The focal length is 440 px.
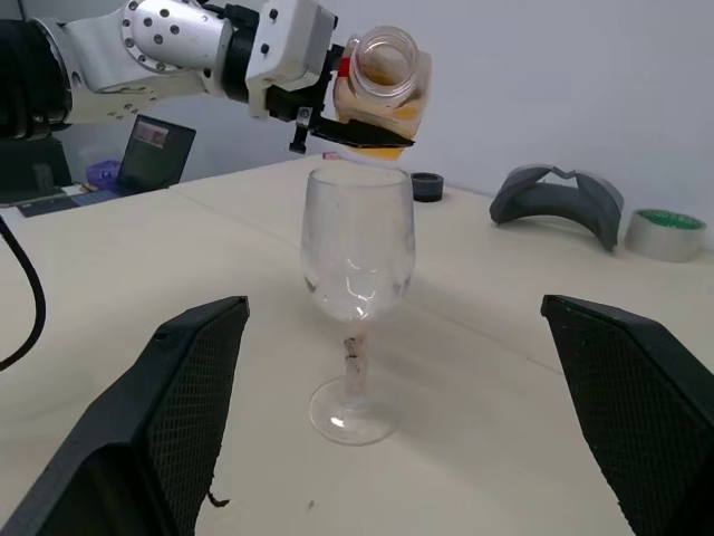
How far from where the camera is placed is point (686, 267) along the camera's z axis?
0.531 meters

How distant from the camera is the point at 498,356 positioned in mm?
375

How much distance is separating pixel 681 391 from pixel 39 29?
35.8cm

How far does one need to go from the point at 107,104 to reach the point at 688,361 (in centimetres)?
34.1

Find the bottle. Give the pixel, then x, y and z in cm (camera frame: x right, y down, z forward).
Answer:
[382, 82], at (1.8, -11.5, 27.3)

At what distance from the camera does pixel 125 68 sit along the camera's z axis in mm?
275

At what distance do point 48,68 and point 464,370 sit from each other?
36.0 cm

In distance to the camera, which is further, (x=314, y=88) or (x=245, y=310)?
(x=314, y=88)

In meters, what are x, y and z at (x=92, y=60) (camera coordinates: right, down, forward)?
(-0.165, -0.130, 0.275)

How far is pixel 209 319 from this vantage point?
0.081 metres

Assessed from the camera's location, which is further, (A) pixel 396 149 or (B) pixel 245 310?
(A) pixel 396 149

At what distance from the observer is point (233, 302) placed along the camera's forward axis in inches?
3.73

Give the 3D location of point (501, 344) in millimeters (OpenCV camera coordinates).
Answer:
(132, 69, 390)

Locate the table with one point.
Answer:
(536, 370)

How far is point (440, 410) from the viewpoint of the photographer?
31.9cm

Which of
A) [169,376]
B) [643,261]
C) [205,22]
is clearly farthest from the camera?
[643,261]

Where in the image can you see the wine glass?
[357,285]

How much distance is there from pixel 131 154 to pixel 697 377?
1206 millimetres

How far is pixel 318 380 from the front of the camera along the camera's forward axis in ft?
1.121

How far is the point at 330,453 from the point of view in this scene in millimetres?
282
